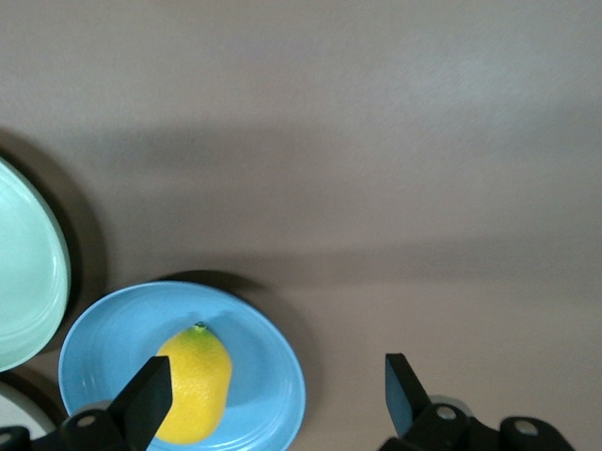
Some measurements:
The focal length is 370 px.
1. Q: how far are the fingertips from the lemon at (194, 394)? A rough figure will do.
12 cm
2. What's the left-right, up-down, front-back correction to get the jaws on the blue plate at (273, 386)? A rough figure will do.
1 cm left; 9 cm down; 13 cm forward
